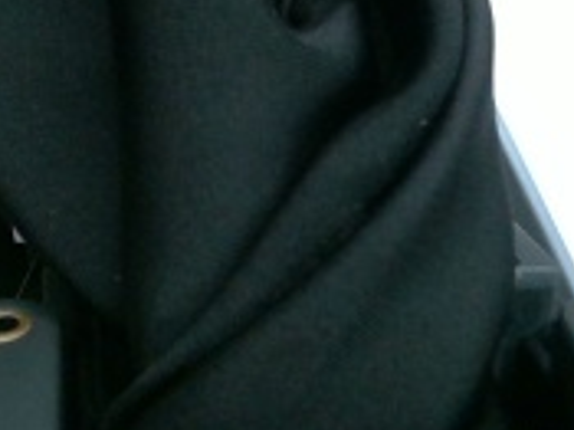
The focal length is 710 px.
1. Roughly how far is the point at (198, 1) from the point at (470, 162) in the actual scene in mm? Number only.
33
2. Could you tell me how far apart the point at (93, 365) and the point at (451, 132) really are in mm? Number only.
45
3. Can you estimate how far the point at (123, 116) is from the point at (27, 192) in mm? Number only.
14
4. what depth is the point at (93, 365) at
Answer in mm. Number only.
77
